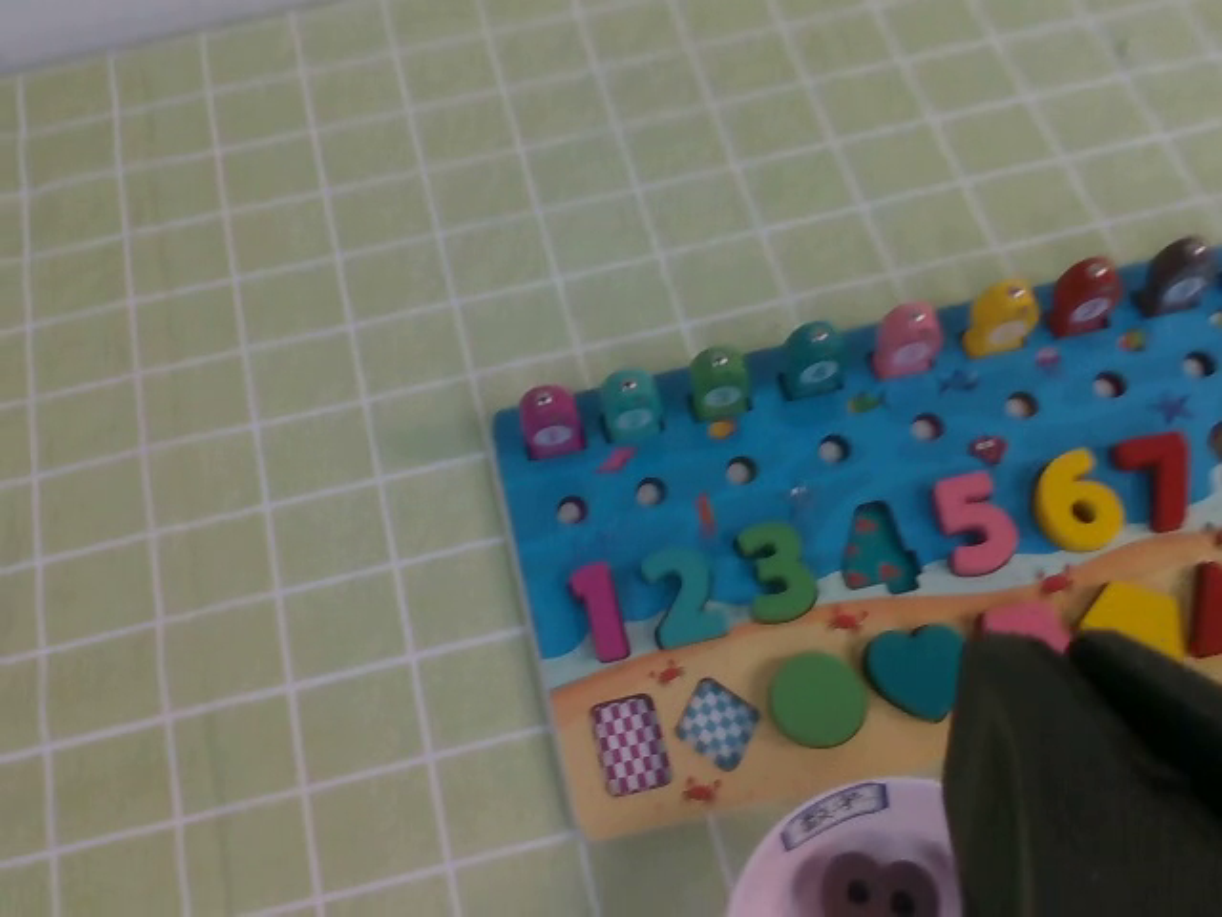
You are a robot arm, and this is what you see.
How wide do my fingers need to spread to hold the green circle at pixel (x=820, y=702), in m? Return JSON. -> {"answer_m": 0.037}
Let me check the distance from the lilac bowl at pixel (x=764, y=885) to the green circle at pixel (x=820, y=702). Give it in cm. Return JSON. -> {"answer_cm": 7.5}
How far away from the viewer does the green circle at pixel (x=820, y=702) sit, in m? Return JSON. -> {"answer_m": 0.437}
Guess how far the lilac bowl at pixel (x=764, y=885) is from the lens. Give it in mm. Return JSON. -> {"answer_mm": 389}
